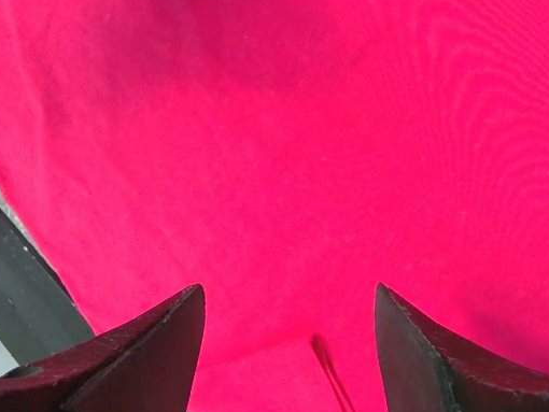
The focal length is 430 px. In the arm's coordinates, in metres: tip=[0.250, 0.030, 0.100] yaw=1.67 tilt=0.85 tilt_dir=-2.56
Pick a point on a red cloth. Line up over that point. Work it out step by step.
Red cloth: pixel (287, 150)
Where the gripper would land: (373, 257)
Error right in the image ≈ -0.052 m
Error up in the image ≈ 0.058 m
Image right, in the arm's axes = (cos(yaw), sin(yaw)) = (cos(1.67), sin(1.67)) = (-0.099, 0.995)
Image up, in the arm's axes = (-sin(yaw), cos(yaw)) = (-0.995, -0.099)
Move = error right · image right + error up · image up = -0.052 · (-0.099, 0.995) + 0.058 · (-0.995, -0.099) = (-0.053, -0.057) m
New position = tip + move = (0.250, 0.030) + (-0.053, -0.057) = (0.197, -0.027) m
Distance to move = √((-0.053)² + (-0.057)²) = 0.078 m
Already lined up (within 0.02 m)? 0.078 ≥ 0.02, so no
